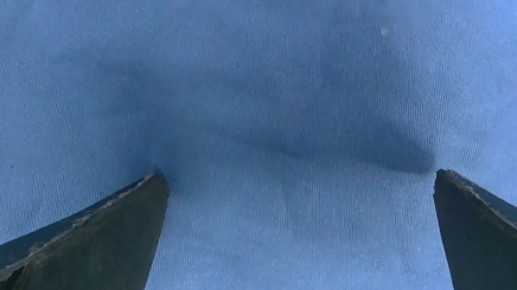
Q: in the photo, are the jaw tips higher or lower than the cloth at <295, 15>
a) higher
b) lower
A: b
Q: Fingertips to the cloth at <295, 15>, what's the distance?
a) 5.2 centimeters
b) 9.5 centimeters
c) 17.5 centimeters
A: a
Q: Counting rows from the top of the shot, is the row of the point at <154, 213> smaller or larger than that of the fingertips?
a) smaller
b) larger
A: b
